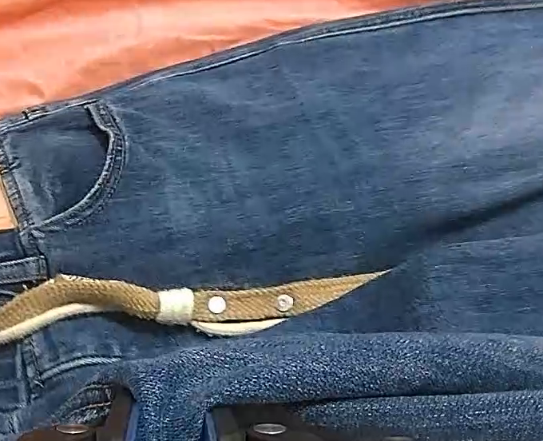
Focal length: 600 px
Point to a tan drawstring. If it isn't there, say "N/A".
174,302
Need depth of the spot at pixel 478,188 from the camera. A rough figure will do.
From where the picture was taken, the spot at pixel 478,188 is about 30cm away.
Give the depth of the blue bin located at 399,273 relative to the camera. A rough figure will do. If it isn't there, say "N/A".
N/A
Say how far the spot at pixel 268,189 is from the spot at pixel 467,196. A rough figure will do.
The distance from the spot at pixel 268,189 to the spot at pixel 467,196 is 10cm.
